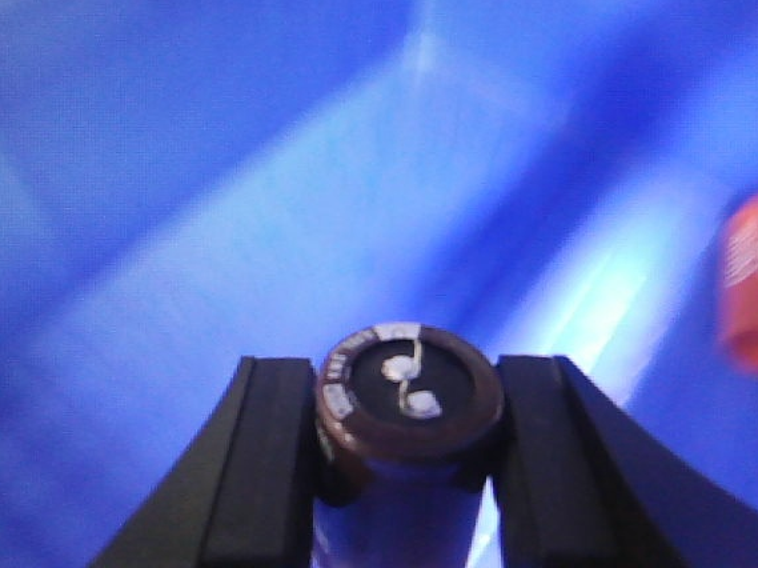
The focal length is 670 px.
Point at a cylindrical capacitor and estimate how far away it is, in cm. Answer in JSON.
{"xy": [410, 400], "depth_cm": 9.4}
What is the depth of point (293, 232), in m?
0.353
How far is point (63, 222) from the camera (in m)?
0.281
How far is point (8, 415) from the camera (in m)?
0.270
